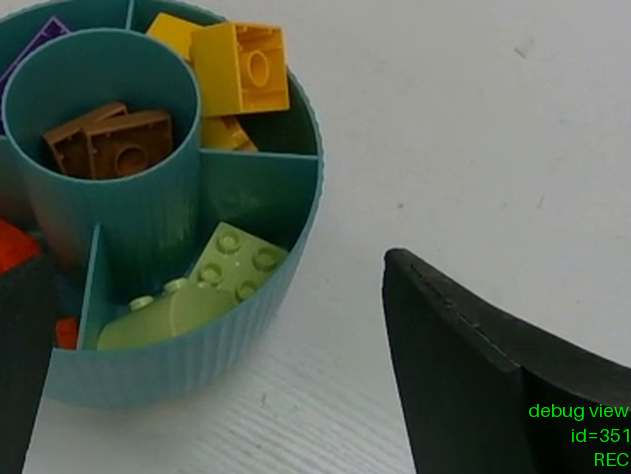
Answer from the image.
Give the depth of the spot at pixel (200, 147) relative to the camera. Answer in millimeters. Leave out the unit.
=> 234
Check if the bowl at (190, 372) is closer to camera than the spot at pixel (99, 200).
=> no
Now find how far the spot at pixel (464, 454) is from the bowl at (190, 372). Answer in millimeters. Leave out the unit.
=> 145
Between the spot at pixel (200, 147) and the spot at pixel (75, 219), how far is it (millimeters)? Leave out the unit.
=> 53
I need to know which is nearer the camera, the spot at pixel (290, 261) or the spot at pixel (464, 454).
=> spot at pixel (464, 454)
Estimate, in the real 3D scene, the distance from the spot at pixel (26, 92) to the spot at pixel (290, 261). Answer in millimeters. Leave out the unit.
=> 104
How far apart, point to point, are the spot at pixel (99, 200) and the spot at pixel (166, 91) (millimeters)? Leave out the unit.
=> 50
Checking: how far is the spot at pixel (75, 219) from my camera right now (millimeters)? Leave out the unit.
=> 202
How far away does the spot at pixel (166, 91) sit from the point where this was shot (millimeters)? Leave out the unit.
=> 222
